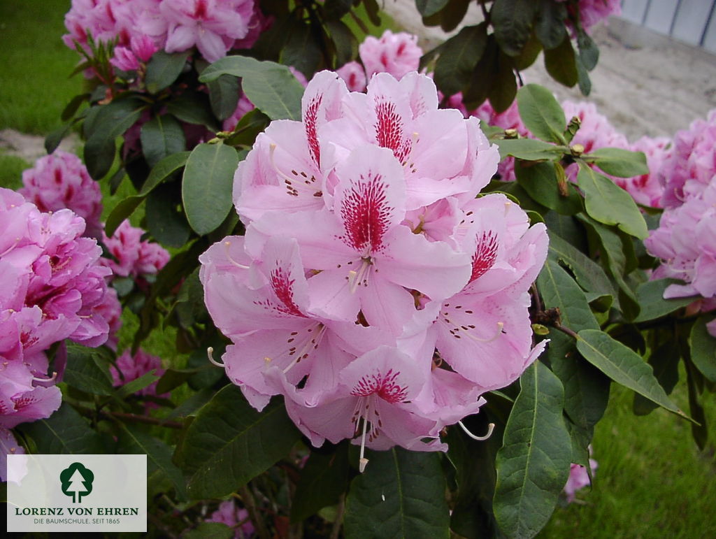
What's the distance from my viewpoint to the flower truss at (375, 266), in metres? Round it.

About 0.44m.

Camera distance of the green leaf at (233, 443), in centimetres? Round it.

About 52cm.

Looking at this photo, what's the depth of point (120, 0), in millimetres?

About 757mm.

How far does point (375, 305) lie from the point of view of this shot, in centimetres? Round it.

About 44cm.

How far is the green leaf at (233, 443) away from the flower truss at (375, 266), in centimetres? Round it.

About 13cm.

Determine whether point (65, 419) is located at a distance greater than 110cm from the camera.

No.

